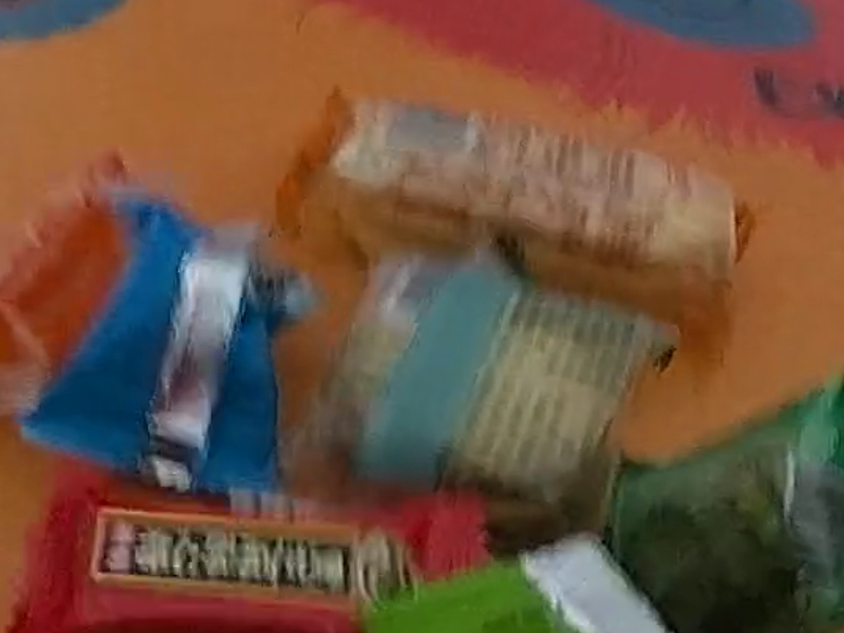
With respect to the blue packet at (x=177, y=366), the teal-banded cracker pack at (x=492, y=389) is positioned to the right in the frame.
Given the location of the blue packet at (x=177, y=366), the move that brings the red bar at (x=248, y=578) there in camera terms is 2 cm left, 3 cm up and 2 cm forward.
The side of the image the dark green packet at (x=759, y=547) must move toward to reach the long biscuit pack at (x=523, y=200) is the left.
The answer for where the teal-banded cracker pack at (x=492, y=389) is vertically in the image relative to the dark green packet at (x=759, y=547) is up.
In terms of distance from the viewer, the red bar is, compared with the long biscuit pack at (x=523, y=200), closer.
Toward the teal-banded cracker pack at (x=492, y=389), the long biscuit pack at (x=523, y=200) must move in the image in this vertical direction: down.
